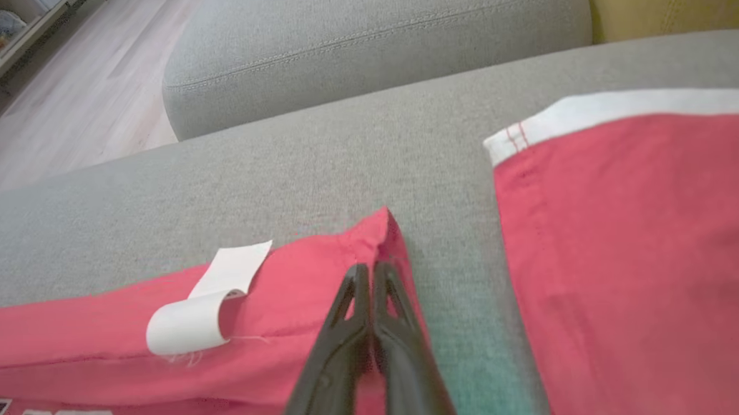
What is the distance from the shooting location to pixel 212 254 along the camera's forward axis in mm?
199

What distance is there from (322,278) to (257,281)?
0.091 feet

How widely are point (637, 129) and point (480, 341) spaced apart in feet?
0.309

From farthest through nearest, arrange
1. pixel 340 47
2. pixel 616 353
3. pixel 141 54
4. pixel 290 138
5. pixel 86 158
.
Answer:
pixel 141 54 > pixel 86 158 > pixel 340 47 > pixel 290 138 > pixel 616 353

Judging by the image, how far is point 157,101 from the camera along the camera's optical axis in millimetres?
1245

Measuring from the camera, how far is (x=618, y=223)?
113 mm

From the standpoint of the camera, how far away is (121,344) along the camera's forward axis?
5.16 inches

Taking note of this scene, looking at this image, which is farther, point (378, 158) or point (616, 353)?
point (378, 158)

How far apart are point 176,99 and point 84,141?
42.88 inches

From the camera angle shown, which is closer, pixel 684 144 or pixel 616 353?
pixel 616 353

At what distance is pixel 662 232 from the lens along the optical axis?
4.14 inches

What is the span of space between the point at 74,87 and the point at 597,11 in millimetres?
2031

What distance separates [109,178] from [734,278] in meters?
0.401

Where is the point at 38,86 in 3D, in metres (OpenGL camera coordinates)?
(-1.701, 0.626, -1.807)

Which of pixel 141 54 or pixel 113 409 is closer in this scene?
pixel 113 409

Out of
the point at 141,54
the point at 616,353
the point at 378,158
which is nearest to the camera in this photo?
the point at 616,353

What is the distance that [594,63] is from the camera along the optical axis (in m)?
0.241

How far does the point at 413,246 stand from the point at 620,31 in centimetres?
36.3

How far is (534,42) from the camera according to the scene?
0.381 m

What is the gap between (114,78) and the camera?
1506mm

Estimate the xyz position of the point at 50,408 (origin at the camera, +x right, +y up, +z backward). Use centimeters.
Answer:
(-15.7, -9.8, -15.6)

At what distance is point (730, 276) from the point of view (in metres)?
0.093

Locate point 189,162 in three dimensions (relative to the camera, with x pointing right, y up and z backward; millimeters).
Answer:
(-144, 36, -286)
